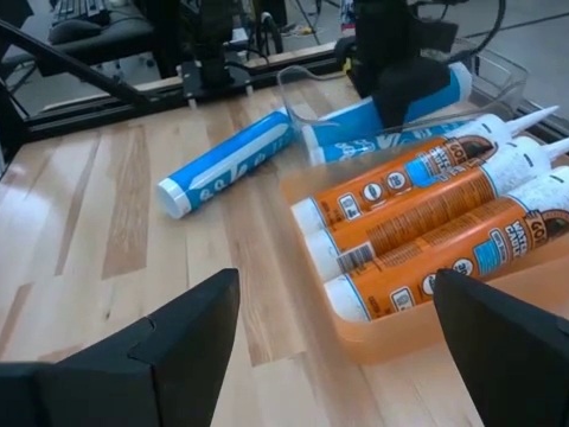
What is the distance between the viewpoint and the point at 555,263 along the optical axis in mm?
244

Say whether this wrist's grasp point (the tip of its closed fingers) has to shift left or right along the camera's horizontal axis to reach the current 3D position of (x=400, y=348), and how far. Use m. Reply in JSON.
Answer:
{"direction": "right", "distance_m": 0.068}

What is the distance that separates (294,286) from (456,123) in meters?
0.23

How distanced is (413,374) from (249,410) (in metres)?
0.12

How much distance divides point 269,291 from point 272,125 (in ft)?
0.81

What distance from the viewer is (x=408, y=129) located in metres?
0.39

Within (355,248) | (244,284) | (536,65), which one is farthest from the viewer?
(536,65)

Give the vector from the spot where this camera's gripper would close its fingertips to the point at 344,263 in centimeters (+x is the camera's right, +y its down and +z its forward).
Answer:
(3.4, 2.3, 19.6)

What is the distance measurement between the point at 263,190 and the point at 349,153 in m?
0.13

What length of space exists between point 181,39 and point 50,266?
45.5 centimetres

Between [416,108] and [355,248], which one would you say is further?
[416,108]

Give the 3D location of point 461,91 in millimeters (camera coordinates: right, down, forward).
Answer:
(189, -129, 396)

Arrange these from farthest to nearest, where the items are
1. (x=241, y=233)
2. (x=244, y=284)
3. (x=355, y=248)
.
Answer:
(x=241, y=233)
(x=244, y=284)
(x=355, y=248)

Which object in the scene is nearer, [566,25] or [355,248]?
[355,248]

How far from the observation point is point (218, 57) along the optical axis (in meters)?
0.69

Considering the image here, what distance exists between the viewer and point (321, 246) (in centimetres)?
31.5

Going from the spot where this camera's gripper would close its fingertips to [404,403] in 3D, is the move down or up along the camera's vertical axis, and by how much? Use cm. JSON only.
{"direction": "down", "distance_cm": 11.3}

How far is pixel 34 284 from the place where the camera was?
0.42m

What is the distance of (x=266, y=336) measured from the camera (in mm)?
321

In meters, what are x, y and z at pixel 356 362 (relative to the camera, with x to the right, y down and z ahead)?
(0.054, 0.111, 0.283)

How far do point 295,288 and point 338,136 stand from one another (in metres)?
0.17

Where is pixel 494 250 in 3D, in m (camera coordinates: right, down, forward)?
(0.153, 0.027, 0.270)

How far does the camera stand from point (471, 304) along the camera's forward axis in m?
0.08

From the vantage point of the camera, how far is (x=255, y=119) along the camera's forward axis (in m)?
0.64

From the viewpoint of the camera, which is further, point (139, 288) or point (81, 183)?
point (81, 183)

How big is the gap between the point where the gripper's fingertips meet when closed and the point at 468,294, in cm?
3.6

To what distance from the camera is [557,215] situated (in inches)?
10.50
